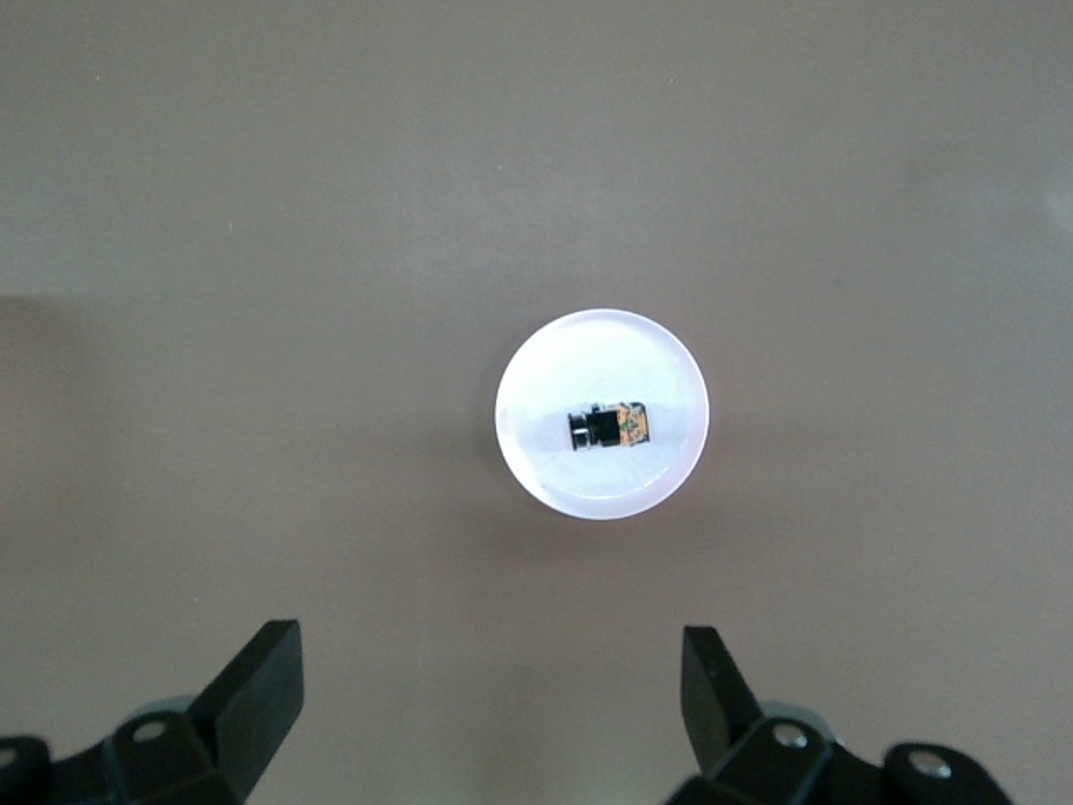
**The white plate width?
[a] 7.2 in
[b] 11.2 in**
[a]

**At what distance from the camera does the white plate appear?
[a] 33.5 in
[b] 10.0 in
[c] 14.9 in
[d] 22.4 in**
[d]

